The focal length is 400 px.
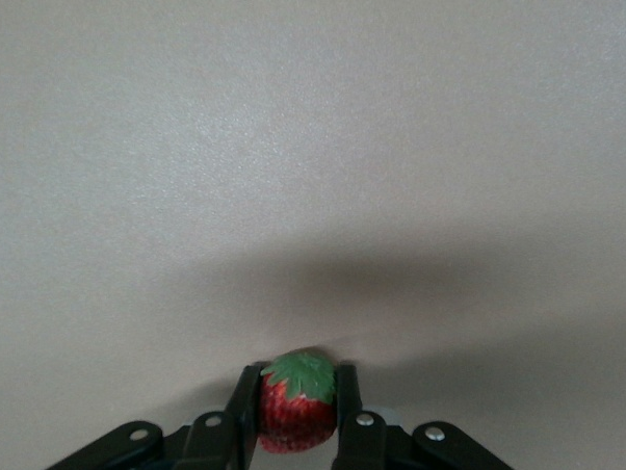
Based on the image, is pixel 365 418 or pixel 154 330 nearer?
pixel 365 418

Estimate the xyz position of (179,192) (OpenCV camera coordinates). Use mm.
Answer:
(-51, -16, 154)

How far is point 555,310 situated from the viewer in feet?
0.504

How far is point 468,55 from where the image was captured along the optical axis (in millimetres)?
149

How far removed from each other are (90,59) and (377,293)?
0.458 ft

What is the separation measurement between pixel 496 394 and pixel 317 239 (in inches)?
3.69

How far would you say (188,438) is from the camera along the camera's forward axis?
0.358 ft

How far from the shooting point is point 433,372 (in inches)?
6.15

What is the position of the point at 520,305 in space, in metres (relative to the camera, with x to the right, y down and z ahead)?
(0.081, 0.027, 0.154)

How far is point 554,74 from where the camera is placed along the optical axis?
148 millimetres

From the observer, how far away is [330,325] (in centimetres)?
15.6

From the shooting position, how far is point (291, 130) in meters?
0.152

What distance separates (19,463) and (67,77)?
5.99 inches

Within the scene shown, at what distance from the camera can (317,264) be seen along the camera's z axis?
155 millimetres

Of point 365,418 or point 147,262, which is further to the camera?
point 147,262

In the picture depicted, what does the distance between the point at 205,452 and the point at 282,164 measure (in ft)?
0.321

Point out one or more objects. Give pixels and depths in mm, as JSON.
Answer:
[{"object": "strawberry", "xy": [296, 412], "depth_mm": 135}]
